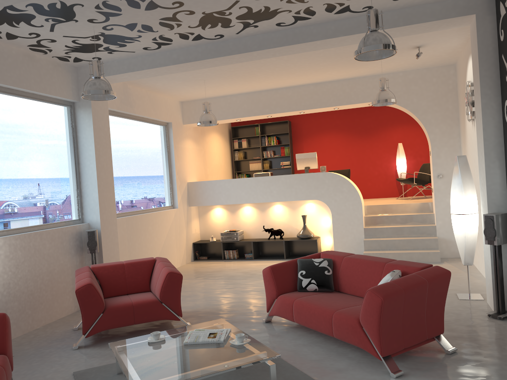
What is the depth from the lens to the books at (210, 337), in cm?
384.1
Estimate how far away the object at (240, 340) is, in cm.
367.2
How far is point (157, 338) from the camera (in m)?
3.85
